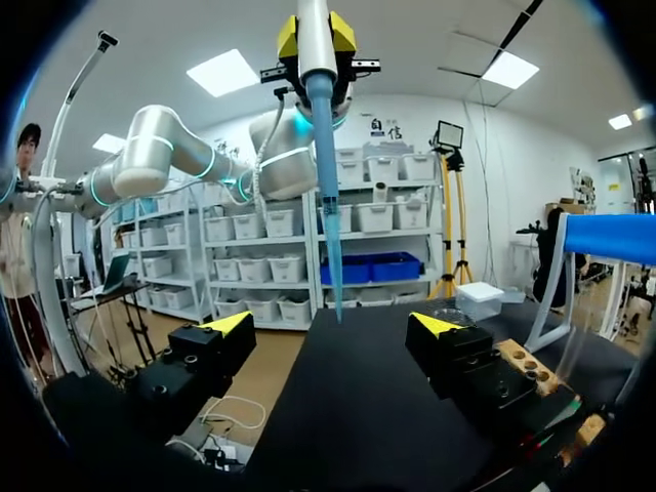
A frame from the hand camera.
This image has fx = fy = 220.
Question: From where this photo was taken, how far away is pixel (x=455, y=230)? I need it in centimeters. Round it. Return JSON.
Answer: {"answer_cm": 217}

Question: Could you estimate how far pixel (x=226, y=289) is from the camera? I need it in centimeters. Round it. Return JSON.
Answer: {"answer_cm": 234}

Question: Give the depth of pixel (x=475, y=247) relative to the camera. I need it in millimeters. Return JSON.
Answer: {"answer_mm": 2173}

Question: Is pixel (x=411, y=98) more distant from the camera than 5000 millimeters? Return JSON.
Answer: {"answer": false}

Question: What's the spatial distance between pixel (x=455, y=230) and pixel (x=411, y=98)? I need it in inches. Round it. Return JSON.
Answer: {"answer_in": 66}

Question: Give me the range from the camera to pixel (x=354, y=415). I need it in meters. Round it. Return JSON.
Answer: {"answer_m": 0.23}

